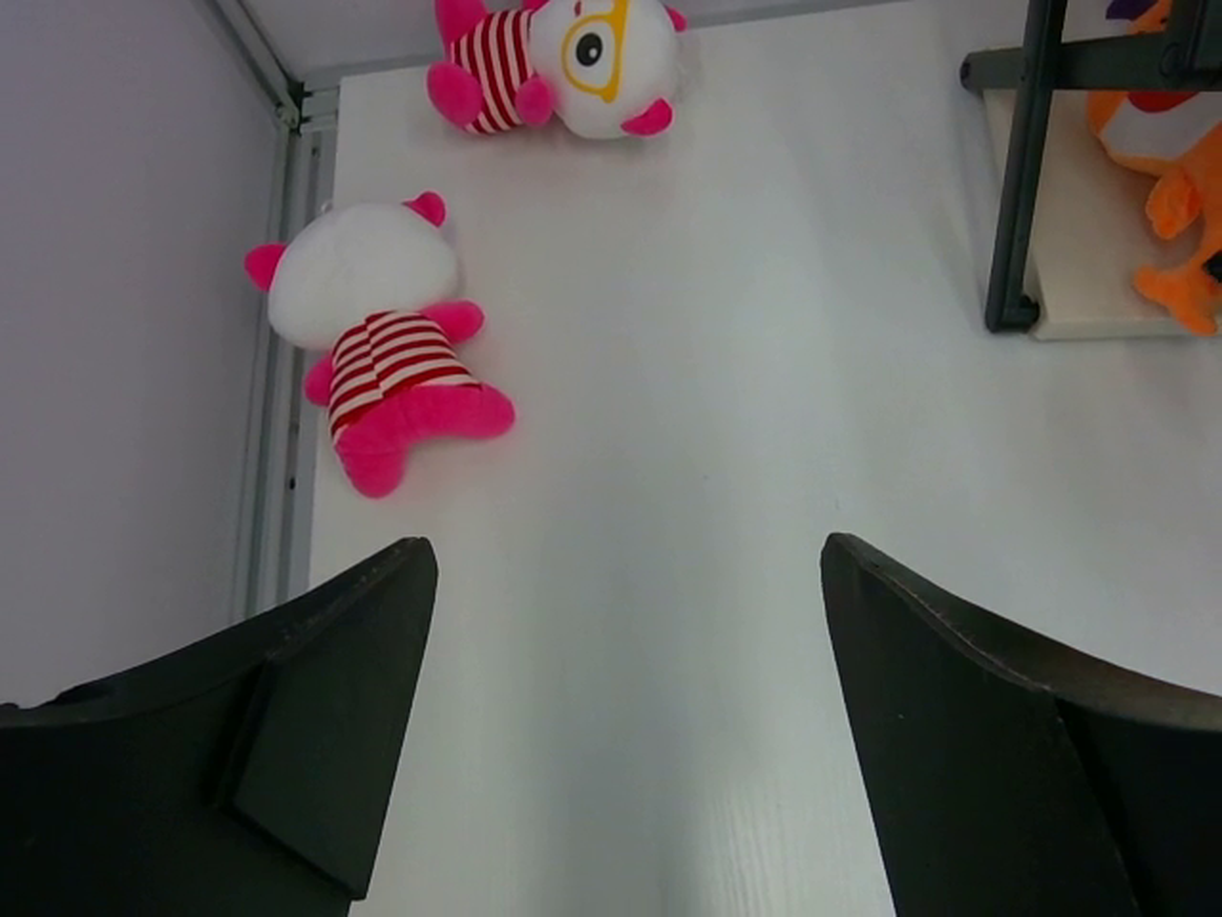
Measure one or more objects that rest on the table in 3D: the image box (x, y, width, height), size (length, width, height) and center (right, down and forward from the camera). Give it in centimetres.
1. pink panda plush toy: [244, 193, 272, 306], [17.8, 13.3, 7.9], [-15.0, -8.1, 50.5] cm

